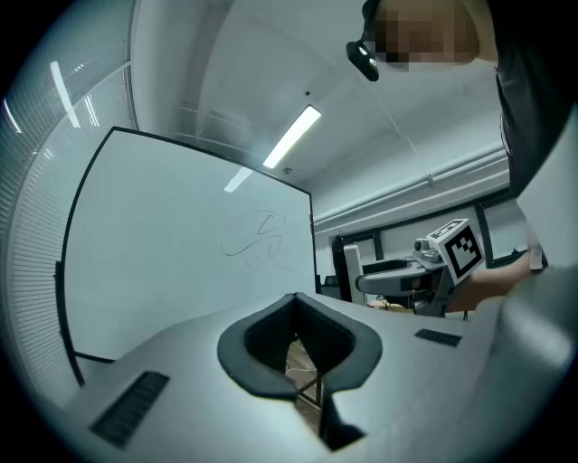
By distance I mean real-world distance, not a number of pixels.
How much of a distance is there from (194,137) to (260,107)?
134.0 cm

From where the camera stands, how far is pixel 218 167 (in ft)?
1.867

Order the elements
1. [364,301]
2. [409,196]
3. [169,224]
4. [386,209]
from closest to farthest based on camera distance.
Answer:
[364,301]
[169,224]
[409,196]
[386,209]

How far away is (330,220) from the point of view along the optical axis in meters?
2.665

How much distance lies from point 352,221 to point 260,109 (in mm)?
2455

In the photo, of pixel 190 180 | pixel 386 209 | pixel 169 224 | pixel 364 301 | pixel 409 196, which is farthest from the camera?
pixel 386 209

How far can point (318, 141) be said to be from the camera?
7.388ft

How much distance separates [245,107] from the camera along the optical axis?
5.081ft

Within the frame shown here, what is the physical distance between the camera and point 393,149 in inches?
69.00

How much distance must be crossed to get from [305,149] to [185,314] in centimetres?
290.9

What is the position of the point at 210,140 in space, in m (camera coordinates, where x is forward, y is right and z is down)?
(1.981, -1.418, -1.634)

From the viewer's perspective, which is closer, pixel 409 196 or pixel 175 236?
pixel 175 236

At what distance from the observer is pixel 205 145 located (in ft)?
6.908

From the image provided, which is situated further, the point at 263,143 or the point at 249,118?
the point at 263,143

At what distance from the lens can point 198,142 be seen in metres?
1.998

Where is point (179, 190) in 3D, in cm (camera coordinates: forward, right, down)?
(44.6, -43.6, -16.3)

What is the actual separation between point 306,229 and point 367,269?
2.069 ft

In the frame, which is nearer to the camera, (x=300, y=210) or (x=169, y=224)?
(x=169, y=224)

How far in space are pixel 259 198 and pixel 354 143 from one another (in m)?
2.572

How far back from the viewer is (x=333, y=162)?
274.9 centimetres

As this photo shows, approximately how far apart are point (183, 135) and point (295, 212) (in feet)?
8.643

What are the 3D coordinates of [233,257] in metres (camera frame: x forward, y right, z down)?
(0.544, -0.230, 0.108)

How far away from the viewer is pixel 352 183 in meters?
2.478
